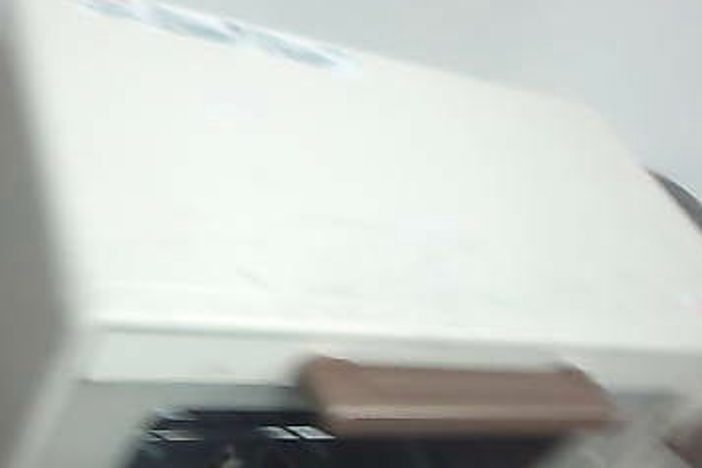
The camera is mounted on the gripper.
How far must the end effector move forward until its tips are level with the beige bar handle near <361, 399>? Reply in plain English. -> In the gripper's forward direction, the gap from the tips to the beige bar handle near <361, 399> measures 5.7 inches.
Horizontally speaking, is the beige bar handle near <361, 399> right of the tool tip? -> yes
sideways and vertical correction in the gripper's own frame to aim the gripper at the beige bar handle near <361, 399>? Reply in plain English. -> In the gripper's frame, pointing the fingers straight at the beige bar handle near <361, 399> calls for a shift of 1.4 inches to the right and 2.9 inches down.
